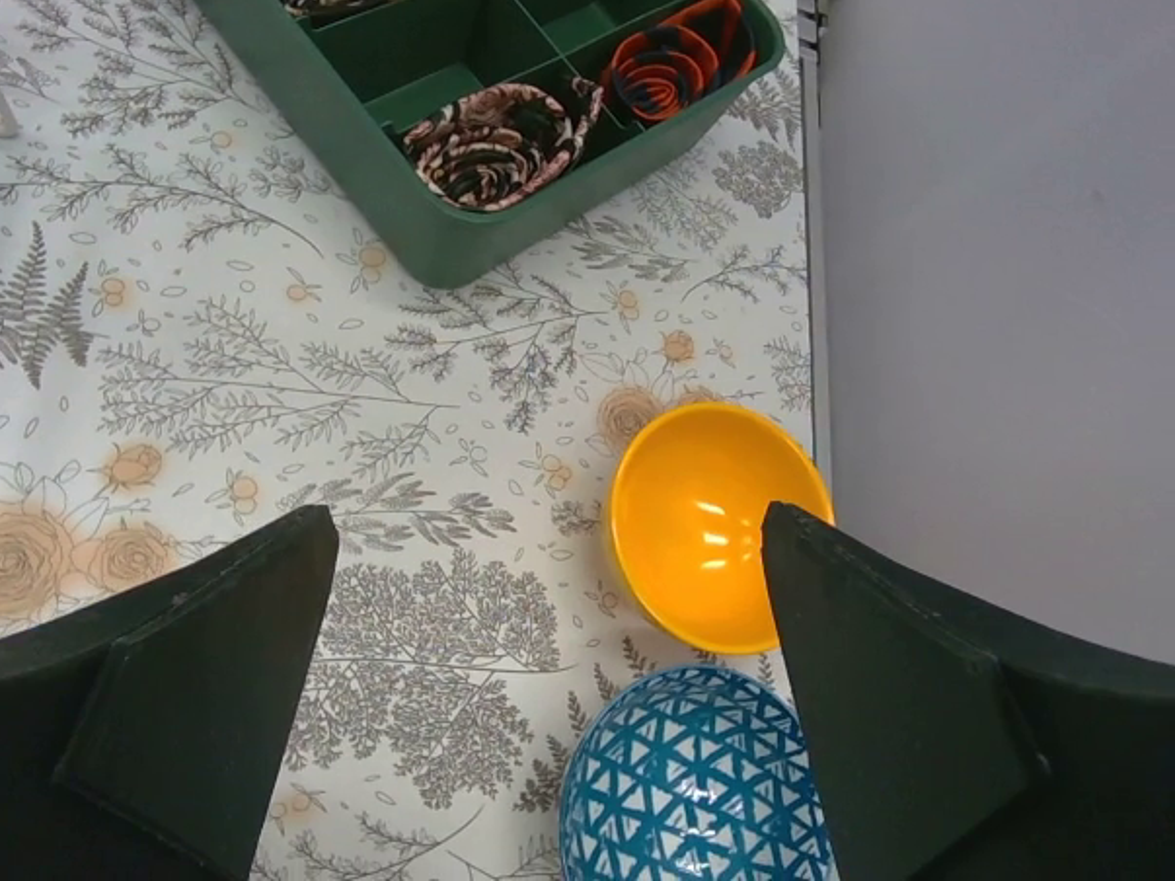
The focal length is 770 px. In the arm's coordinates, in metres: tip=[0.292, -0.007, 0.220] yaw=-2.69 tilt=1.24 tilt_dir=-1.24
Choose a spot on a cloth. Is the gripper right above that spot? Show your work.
Cloth: pixel (507, 139)
Where the gripper would land: (405, 620)
Gap right in the image: about 0.028 m
Gap up in the image: about 0.223 m
Image right, in the arm's axes = (cos(yaw), sin(yaw)) = (cos(-2.69), sin(-2.69)) = (-0.900, -0.436)
Image up, in the arm's axes = (-sin(yaw), cos(yaw)) = (0.436, -0.900)
Move = gap right * image right + gap up * image up = 0.028 * (-0.900, -0.436) + 0.223 * (0.436, -0.900) = (0.072, -0.213) m
Target = tip + move = (0.292, -0.007) + (0.072, -0.213) = (0.364, -0.220) m
Length of the move = sqrt(0.072^2 + (-0.213)^2) = 0.225 m
Lined up (within 0.02 m)? 0.225 >= 0.02, so no
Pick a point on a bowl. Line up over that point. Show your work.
Bowl: pixel (698, 480)
Where the gripper would land: (405, 620)
Gap right in the image: about 0.131 m
Gap up in the image: about 0.066 m
Image right, in the arm's axes = (cos(yaw), sin(yaw)) = (cos(-2.69), sin(-2.69)) = (-0.900, -0.436)
Image up, in the arm's axes = (-sin(yaw), cos(yaw)) = (0.436, -0.900)
Move = gap right * image right + gap up * image up = 0.131 * (-0.900, -0.436) + 0.066 * (0.436, -0.900) = (-0.089, -0.117) m
Target = tip + move = (0.292, -0.007) + (-0.089, -0.117) = (0.203, -0.124) m
Length of the move = sqrt((-0.089)^2 + (-0.117)^2) = 0.147 m
Lined up already (within 0.02 m)? 0.147 >= 0.02, so no
